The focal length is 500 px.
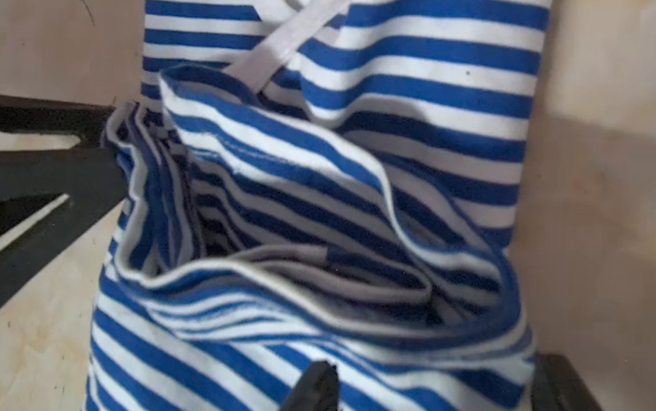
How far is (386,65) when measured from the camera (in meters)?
0.118

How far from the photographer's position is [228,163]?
15.0 centimetres

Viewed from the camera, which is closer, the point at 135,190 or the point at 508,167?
the point at 508,167

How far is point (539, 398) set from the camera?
94 mm

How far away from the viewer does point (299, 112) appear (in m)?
0.146

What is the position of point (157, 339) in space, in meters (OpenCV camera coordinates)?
(-0.046, 0.034, 0.163)

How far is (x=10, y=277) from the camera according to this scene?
179mm

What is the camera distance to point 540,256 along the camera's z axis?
113 millimetres

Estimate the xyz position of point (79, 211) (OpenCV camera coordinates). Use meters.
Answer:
(-0.076, 0.000, 0.180)

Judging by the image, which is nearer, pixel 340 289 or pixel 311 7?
pixel 340 289

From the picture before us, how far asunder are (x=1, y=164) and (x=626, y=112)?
169 millimetres

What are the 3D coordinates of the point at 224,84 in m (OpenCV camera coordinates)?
(-0.030, -0.034, 0.154)

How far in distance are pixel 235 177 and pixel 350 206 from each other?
0.039 meters

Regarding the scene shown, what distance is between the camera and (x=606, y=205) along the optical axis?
0.335 ft

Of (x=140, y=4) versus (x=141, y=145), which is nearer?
(x=141, y=145)

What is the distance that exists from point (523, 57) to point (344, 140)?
0.150 feet

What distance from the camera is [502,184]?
111mm

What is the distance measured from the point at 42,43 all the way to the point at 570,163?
28.5cm

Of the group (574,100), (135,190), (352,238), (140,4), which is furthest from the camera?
(140,4)

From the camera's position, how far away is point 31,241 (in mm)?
178

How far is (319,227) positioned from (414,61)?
1.84 inches

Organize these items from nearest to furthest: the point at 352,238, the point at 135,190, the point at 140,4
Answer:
the point at 352,238, the point at 135,190, the point at 140,4
